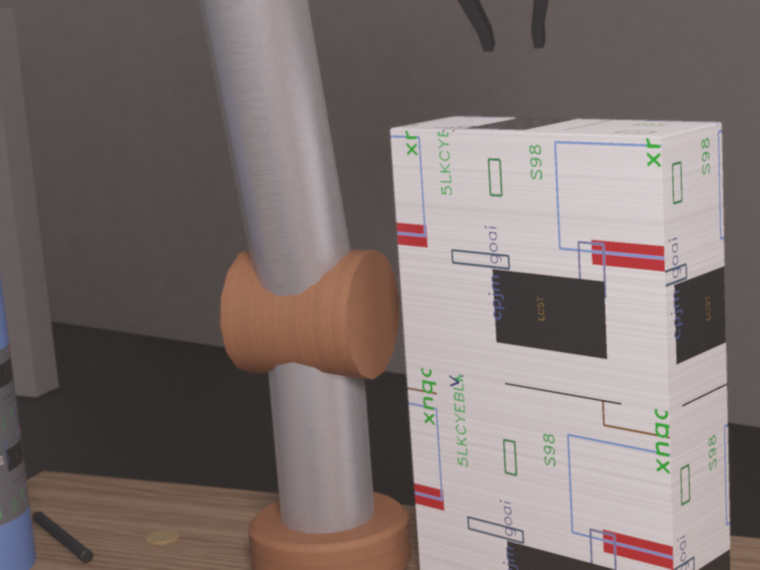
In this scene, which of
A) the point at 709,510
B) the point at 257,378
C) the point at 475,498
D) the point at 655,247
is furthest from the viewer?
the point at 257,378

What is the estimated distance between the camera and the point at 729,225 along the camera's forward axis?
312.8cm

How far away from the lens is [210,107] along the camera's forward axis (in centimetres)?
403.1

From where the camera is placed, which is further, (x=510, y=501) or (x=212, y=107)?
(x=212, y=107)

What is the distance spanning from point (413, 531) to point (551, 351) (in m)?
0.25

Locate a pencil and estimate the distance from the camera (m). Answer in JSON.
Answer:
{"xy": [63, 537], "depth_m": 1.037}

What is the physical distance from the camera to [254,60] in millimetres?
843

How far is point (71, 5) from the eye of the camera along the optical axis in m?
4.30

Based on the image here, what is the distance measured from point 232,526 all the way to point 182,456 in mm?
2235

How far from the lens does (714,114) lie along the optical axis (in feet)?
10.16

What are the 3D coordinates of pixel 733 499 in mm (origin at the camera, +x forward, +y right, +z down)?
(2780, 666, 404)

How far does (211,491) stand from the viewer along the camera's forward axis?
1.13 metres

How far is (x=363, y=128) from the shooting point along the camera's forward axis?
370.5cm

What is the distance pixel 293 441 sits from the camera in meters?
0.93

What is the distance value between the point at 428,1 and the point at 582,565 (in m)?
2.78

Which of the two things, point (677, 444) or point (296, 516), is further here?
point (296, 516)

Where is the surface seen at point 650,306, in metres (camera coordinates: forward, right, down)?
(0.779, 0.143, 0.012)

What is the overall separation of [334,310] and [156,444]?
253.5cm
